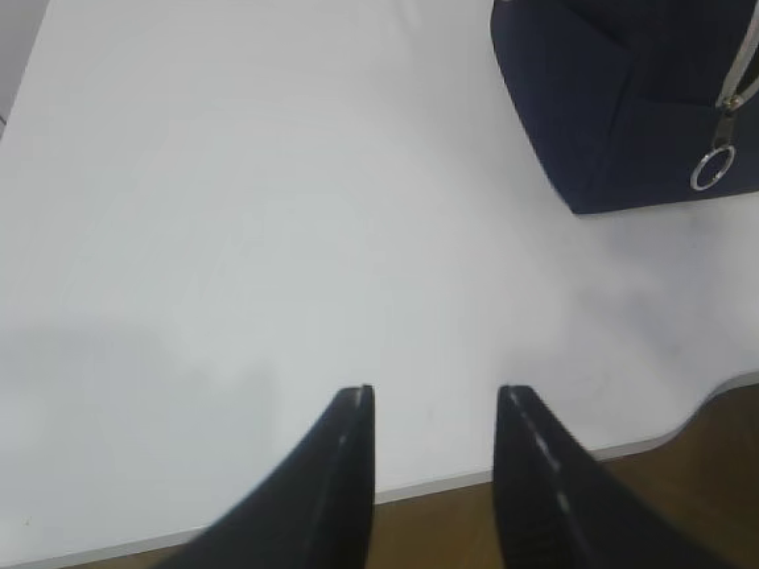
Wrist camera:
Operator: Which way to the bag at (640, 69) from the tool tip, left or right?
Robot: Right.
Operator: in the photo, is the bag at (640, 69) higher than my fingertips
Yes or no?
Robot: Yes.
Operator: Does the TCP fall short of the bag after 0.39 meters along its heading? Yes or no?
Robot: No.
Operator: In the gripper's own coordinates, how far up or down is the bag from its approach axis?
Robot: Up: 0.048 meters.
